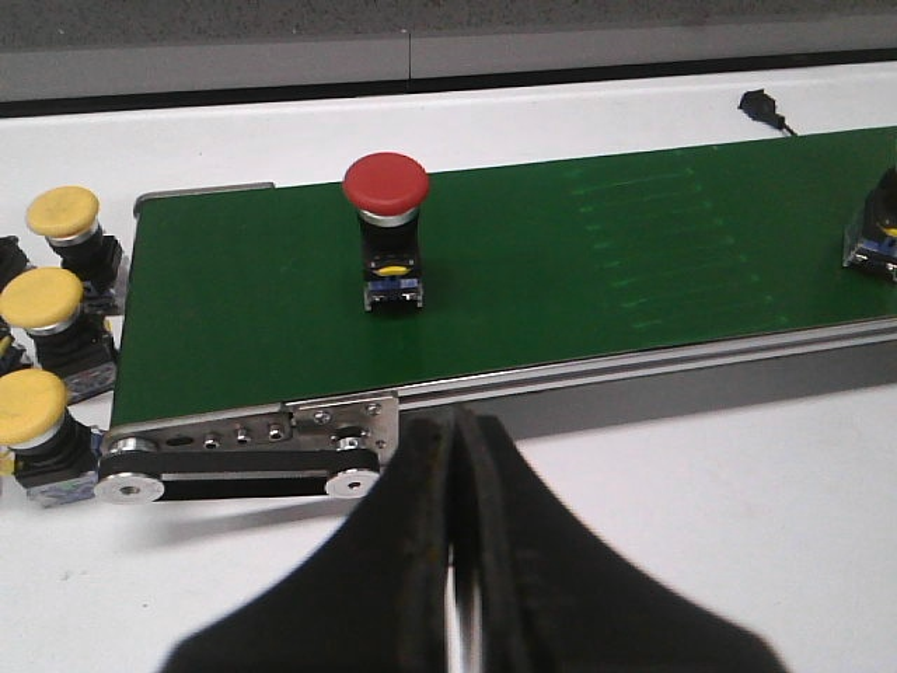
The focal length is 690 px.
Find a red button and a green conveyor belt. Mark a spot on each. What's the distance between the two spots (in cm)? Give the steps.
Red button: at (384, 182), depth ~ 30.1 cm
Green conveyor belt: at (603, 255), depth ~ 38.2 cm
Offset in the image plane ~ 11.7 cm
Depth offset = 38.2 - 30.1 = 8.1 cm
Total distance = sqrt(offset in the image plane**2 + depth offset**2) = sqrt(11.7**2 + 8.1**2) = 14.2 cm
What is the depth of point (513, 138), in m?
0.557
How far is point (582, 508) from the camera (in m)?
0.362
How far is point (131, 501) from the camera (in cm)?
30.5
